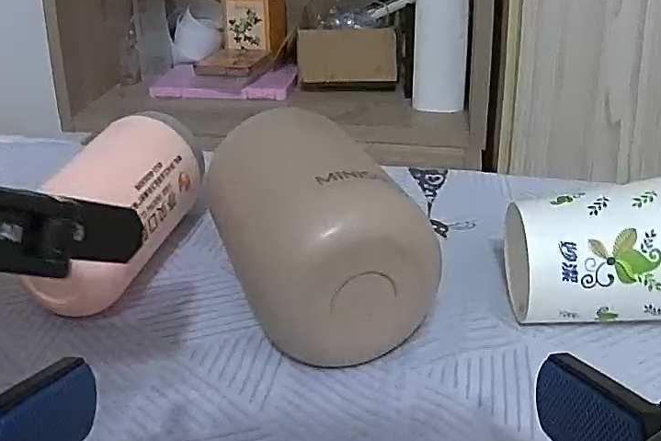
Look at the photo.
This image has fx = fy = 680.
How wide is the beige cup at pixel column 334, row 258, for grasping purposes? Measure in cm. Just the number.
7.3
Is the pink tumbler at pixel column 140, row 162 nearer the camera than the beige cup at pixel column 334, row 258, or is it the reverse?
beige cup
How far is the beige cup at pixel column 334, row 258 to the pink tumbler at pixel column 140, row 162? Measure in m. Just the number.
0.126
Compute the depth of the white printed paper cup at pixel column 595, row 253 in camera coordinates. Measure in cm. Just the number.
25.8
